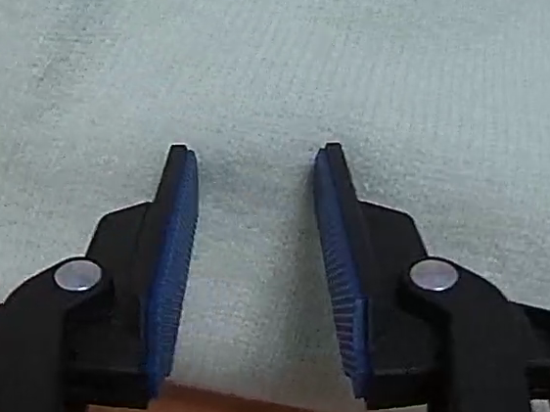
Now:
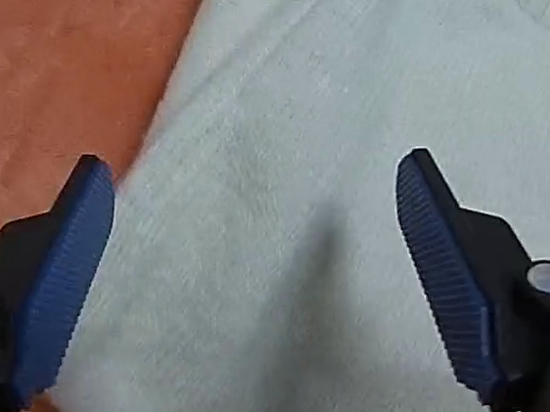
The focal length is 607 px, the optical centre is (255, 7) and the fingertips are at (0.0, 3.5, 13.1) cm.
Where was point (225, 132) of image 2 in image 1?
out of view
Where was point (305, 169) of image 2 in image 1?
out of view
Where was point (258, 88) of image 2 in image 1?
out of view
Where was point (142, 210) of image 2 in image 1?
out of view
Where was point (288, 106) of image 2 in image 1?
out of view
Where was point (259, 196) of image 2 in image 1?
[14, 5]
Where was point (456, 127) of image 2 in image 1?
out of view
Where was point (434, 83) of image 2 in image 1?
out of view
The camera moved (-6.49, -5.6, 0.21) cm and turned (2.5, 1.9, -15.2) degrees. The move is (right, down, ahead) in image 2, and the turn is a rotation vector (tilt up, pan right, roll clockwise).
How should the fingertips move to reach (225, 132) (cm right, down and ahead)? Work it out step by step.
Match in image 1: out of view, so can't triangulate
Depth by eye ≈ 15.0 cm
Right of the camera = (x - centre x) × depth / focal length = (225 - 255) × 15.0 / 607 = -0.7 cm
Down from the camera = (y - centre y) × depth / focal length = (132 - 7) × 15.0 / 607 = 3.1 cm
Offset = (right, down, depth) - fingertips = (-0.7, 3.1, 15.0) - (0.0, 3.5, 13.1) = (-0.7, -0.4, 1.9) cm
Would the fingertips close on that exact spot? no
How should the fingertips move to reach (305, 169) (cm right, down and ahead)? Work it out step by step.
Match in image 1: out of view, so can't triangulate
Depth by eye ≈ 15.0 cm
Right of the camera = (x - centre x) × depth / focal length = (305 - 255) × 15.0 / 607 = 1.2 cm
Down from the camera = (y - centre y) × depth / focal length = (169 - 7) × 15.0 / 607 = 4.0 cm
Offset = (right, down, depth) - fingertips = (1.2, 4.0, 15.0) - (0.0, 3.5, 13.1) = (1.2, 0.5, 1.9) cm
Would the fingertips close on that exact spot? no
